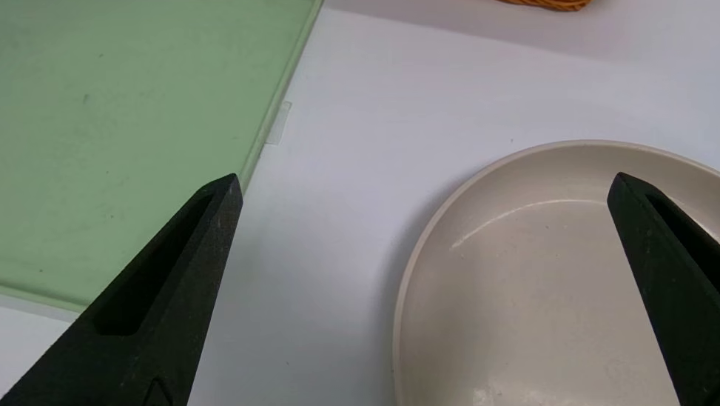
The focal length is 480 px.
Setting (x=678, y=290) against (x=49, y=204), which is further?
(x=49, y=204)

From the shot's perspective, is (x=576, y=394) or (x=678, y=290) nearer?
(x=678, y=290)

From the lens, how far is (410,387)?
0.606 ft

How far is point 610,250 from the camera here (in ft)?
0.77

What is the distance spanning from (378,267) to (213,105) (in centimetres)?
13.5

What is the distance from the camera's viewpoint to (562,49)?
12.57 inches

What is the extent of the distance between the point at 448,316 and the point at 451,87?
0.490 feet

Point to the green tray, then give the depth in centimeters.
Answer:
[53, 126], 26.7 centimeters

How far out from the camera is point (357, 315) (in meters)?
0.22

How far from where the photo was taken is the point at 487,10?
13.21 inches

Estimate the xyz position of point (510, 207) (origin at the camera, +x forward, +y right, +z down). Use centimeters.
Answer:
(23.7, 7.5, 0.2)

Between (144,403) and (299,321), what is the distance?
0.15 m

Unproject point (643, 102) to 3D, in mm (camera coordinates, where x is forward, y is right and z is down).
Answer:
(297, 180, -64)

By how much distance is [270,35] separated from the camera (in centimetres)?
30.9

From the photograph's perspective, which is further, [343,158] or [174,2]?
[174,2]

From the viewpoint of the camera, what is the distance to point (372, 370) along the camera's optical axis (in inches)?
8.15

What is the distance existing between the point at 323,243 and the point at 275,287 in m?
0.03

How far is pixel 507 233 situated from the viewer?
0.23 meters

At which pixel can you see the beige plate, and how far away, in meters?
(570, 310), 0.217 meters
